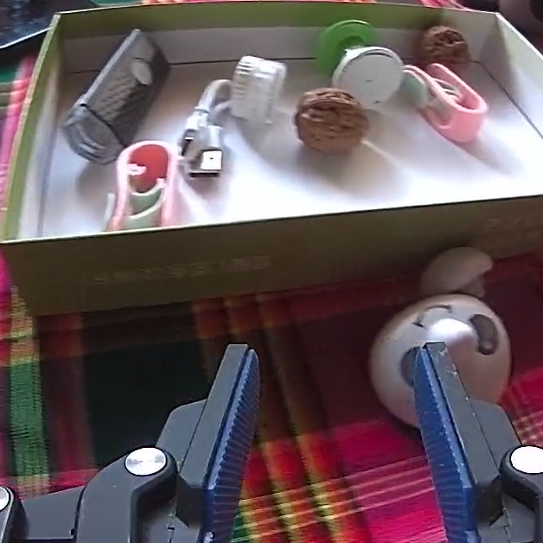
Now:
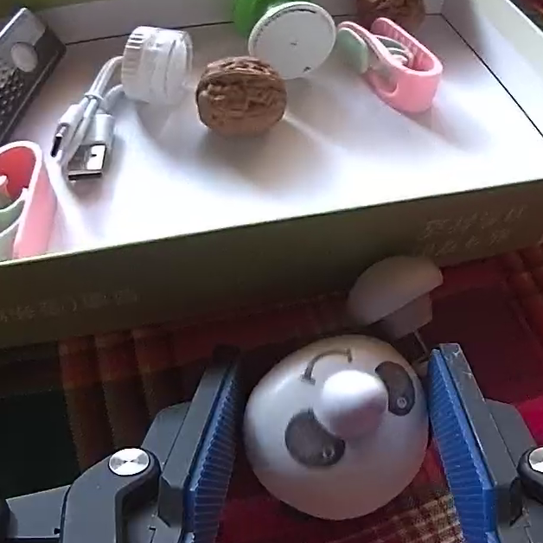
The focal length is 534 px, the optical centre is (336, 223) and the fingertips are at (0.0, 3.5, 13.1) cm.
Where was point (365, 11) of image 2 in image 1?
[422, 57]
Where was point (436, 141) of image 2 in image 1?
[481, 166]
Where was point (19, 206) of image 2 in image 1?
[158, 192]
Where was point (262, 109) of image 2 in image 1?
[350, 131]
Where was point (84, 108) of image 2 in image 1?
[199, 119]
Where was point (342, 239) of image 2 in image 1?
[417, 231]
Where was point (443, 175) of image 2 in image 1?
[491, 187]
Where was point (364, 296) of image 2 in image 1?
[439, 271]
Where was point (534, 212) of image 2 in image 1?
out of view
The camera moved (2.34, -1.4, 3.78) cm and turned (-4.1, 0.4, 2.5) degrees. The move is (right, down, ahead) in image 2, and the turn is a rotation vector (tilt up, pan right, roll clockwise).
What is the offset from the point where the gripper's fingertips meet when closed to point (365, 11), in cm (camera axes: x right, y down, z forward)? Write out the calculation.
Same point in image 1: (422, 57)
Lens distortion: noticeable, but triangulation still works here
With the camera's turn undone = (422, 57) rotated by (4.1, -0.4, -2.5) degrees = (412, 11)
Parallax in x = 412 - 365 = 47 px
Pixels from centre = 412 - 336 = 76 px
Depth = (focal length × move right - pixels from centre × move ahead) / parallax = (534 × 2.34 - 76 × 3.78) / 47 = (1249.56 - 287.28) / 47 = 962.28 / 47 = 20.5 cm
Right of the camera ≈ 1.2 cm
Down from the camera ≈ -8.6 cm
Offset = (right, down, depth) - fingertips = (1.2, -8.6, 20.5) - (0.0, 3.5, 13.1) = (1.2, -12.1, 7.4) cm
If I closed now, would that point be between the fingertips? no
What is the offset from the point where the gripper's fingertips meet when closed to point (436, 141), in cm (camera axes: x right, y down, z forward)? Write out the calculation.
Same point in image 1: (481, 166)
Lens distortion: too large to triangulate
Depth by eye ≈ 17.1 cm
Right of the camera = (x - centre x) × depth / focal length = (436 - 336) × 17.1 / 534 = 3.2 cm
Down from the camera = (y - centre y) × depth / focal length = (141 - 223) × 17.1 / 534 = -2.6 cm
Offset = (right, down, depth) - fingertips = (3.2, -2.6, 17.1) - (0.0, 3.5, 13.1) = (3.2, -6.1, 4.0) cm
If I closed now, would that point be between the fingertips? no
